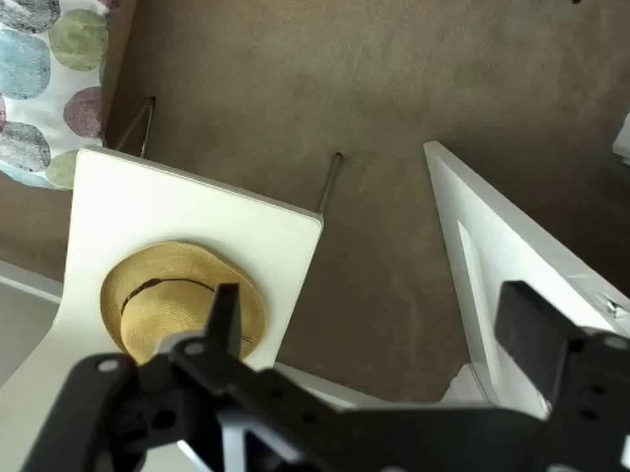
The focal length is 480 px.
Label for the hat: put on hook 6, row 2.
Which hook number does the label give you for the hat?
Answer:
Hook 6
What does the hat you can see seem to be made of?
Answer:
It seems to be made of woven straw.
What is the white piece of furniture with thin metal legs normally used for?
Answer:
Sitting on
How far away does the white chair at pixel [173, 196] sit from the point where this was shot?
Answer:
In this image, the depth of the white chair at pixel [173, 196] is roughly 796 millimeters.
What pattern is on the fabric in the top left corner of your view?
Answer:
It has large round spots in several muted colours on a white background.
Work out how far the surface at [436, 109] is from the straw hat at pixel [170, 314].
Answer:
The Euclidean distance from the surface at [436, 109] to the straw hat at pixel [170, 314] measures 793 millimeters.
